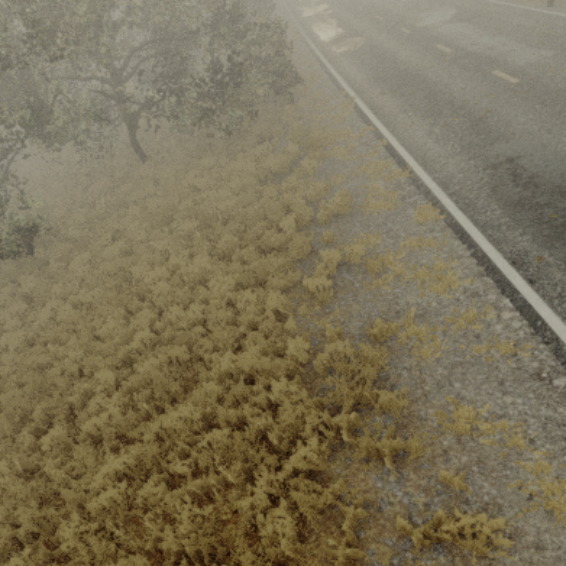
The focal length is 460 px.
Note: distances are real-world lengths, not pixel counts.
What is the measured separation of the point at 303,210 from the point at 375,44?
599 inches

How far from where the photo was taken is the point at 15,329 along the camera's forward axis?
41.5 ft

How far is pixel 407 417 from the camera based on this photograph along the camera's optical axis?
22.5 feet

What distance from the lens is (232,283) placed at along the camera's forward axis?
10.8 meters

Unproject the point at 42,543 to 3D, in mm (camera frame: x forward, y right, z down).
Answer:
(6535, -3871, 4205)

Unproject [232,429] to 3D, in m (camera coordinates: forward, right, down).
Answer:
(7.66, -0.89, 2.53)

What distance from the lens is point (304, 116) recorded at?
19.3 m

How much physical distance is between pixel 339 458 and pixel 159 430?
2958 mm

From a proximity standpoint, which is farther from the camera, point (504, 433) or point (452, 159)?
point (452, 159)

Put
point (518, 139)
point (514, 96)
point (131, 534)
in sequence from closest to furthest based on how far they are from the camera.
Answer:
point (131, 534) → point (518, 139) → point (514, 96)

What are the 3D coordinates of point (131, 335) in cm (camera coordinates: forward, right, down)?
(1007, -348, 120)

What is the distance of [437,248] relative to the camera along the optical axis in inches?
387

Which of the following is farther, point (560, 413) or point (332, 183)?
point (332, 183)

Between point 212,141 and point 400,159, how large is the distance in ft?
30.6

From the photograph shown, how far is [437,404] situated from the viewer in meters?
6.94

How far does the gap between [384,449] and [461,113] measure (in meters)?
11.4

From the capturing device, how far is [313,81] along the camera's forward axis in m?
23.2

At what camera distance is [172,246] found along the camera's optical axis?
1302 centimetres

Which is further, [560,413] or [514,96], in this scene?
[514,96]

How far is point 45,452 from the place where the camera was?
823 centimetres

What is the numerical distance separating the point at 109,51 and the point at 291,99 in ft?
29.7

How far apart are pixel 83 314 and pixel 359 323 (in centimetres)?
712

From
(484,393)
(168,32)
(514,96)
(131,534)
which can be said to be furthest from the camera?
(168,32)
